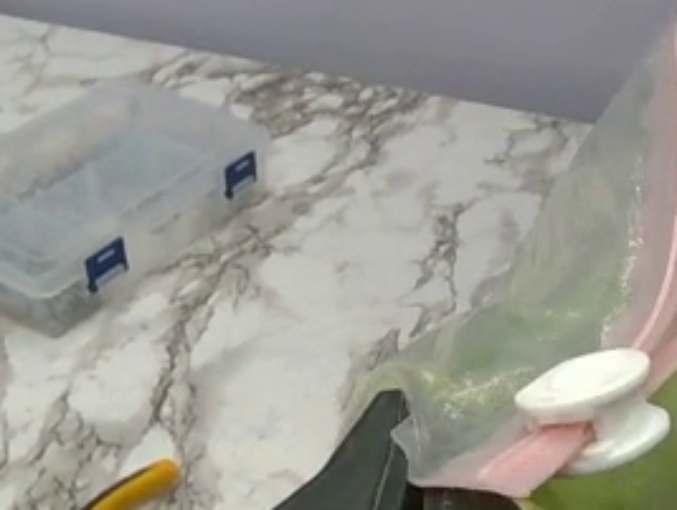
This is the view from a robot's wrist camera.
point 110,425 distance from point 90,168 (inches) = 7.8
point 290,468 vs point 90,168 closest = point 290,468
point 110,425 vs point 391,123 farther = point 391,123
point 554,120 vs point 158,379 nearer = point 158,379
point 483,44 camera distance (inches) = 31.9
